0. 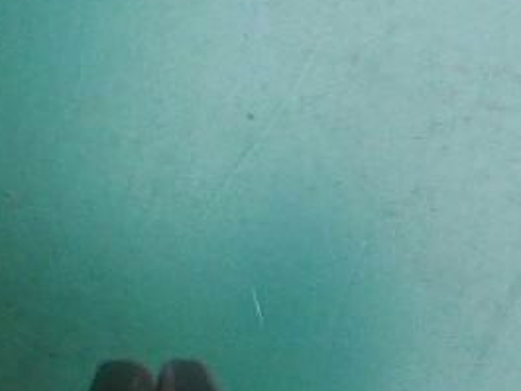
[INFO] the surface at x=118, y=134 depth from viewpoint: 11.2 inches
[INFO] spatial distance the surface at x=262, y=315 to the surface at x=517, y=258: 2.8 inches
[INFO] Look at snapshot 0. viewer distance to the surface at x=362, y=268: 11.1 inches
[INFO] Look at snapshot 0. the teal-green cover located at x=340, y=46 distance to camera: 11.1 inches
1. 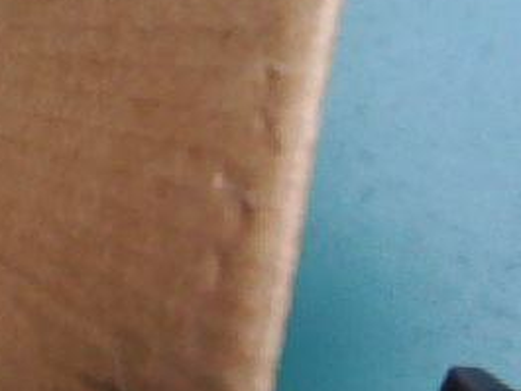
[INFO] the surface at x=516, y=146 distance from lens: 7.9 inches
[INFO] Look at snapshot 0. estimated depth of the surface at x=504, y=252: 11.0 inches
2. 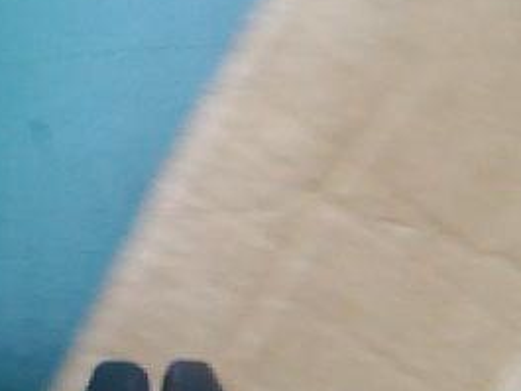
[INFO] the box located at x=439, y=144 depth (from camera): 10.7 inches
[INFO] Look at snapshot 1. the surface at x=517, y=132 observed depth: 7.9 inches
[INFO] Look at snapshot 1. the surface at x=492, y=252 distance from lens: 7.9 inches
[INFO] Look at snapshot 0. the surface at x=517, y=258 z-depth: 11.0 inches
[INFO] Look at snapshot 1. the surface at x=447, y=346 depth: 7.9 inches
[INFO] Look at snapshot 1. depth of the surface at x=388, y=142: 7.8 inches
